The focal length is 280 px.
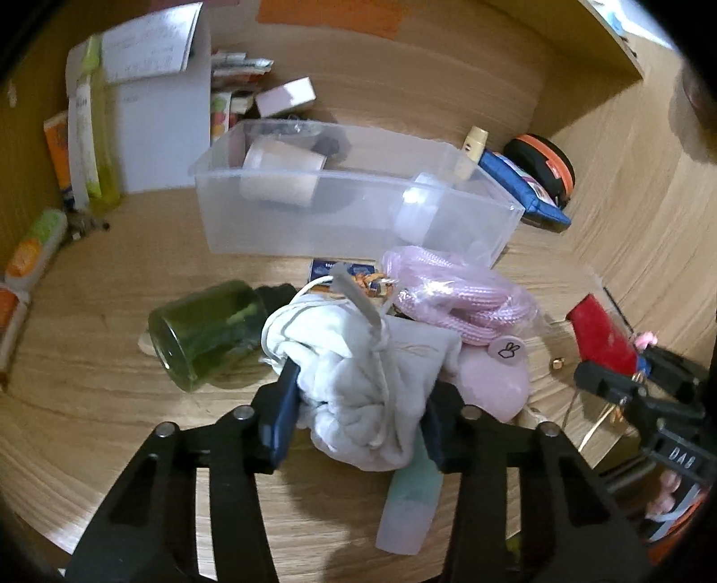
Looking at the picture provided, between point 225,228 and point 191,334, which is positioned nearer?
point 191,334

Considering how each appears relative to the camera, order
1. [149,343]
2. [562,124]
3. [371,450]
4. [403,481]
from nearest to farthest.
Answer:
[371,450]
[403,481]
[149,343]
[562,124]

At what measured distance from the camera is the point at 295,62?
11.20 inches

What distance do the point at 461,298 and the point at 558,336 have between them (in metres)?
0.170

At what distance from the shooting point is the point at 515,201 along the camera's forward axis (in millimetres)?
200

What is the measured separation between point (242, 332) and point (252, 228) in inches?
3.83

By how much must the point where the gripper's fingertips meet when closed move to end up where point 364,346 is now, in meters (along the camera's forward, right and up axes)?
(-0.038, 0.002, 0.015)

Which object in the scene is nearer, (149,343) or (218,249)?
(149,343)

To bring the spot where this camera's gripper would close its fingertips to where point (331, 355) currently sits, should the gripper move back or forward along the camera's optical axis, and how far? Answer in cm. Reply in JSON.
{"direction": "back", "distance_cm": 3.4}

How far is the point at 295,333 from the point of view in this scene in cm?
10.6

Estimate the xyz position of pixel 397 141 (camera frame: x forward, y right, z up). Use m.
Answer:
(0.292, 0.047, 0.175)

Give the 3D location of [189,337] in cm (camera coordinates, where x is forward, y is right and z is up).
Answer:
(9.6, -6.9, -1.9)

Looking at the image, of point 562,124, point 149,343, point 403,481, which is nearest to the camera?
point 403,481

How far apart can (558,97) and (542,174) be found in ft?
0.633

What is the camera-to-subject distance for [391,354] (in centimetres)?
9.1

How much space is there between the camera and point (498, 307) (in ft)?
0.395

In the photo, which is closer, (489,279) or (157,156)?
(489,279)

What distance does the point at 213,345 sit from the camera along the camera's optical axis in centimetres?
10.4

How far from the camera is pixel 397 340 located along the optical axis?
101mm

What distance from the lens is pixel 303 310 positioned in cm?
10.8

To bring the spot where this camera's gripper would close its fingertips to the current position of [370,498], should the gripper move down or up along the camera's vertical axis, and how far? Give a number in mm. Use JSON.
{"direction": "down", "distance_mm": 64}

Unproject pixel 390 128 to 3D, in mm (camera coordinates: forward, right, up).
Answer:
(394, 53, 264)

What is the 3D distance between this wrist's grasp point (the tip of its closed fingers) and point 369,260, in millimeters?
113

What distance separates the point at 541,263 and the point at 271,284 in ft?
1.029

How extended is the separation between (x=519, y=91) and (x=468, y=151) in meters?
0.187

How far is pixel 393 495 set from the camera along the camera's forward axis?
97 mm

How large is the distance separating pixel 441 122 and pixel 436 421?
477 millimetres
